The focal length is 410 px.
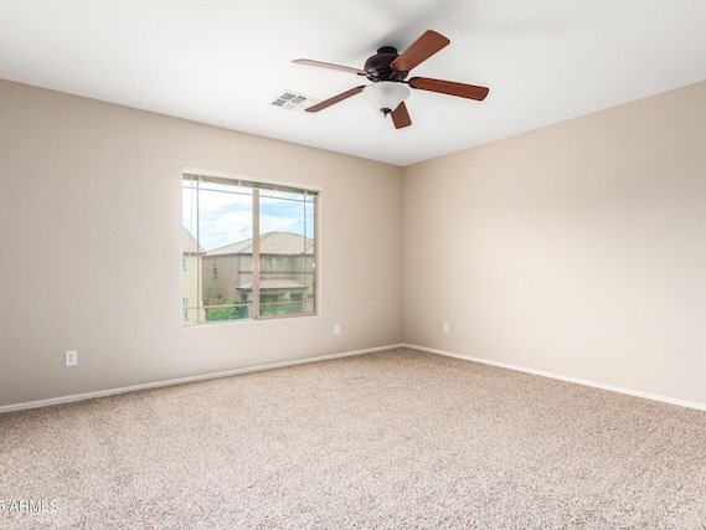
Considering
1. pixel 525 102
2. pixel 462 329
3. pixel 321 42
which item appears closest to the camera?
pixel 321 42

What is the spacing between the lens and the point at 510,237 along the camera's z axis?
4.40 m

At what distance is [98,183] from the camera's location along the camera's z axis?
3.54 metres

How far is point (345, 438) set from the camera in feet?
8.52

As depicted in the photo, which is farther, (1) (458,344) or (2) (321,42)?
(1) (458,344)

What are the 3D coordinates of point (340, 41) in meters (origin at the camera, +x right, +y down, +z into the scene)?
(-0.08, -1.42, 2.62)

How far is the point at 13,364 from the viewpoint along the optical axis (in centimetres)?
319

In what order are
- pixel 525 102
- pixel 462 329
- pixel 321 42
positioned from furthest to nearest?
pixel 462 329
pixel 525 102
pixel 321 42

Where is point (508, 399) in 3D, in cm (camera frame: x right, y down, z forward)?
(128, 110, 333)

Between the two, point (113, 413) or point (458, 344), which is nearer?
point (113, 413)

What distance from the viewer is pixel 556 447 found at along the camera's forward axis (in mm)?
2407

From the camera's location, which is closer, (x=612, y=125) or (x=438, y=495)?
(x=438, y=495)

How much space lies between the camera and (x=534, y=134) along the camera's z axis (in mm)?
4155

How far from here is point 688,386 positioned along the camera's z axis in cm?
311

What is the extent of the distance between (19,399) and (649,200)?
5.25 metres

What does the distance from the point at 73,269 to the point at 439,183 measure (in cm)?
395

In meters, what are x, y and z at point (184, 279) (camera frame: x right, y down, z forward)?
(-1.63, 0.14, 4.04)

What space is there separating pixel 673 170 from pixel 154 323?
460 cm

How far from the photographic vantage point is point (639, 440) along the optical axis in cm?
250

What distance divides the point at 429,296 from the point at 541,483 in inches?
132

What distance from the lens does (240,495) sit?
195 centimetres

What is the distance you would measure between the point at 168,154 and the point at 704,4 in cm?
403

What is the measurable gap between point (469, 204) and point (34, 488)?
4.42m
